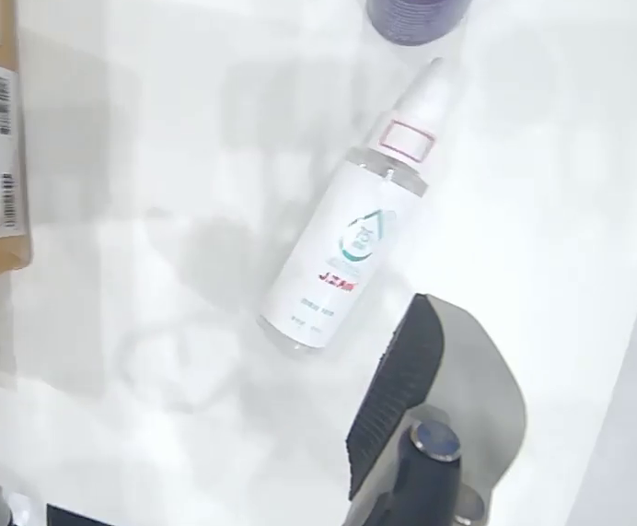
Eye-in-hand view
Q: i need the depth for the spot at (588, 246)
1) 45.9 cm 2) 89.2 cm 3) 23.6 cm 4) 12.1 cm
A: 3
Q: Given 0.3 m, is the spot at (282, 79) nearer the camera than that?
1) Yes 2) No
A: 1
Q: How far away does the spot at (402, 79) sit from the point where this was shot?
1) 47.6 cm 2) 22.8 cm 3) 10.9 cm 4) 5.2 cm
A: 2
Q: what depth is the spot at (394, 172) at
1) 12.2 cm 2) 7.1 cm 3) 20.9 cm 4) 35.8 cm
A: 3
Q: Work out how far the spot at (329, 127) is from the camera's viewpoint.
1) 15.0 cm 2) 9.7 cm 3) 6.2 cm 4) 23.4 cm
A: 4
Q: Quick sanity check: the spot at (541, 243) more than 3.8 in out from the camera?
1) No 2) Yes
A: 2
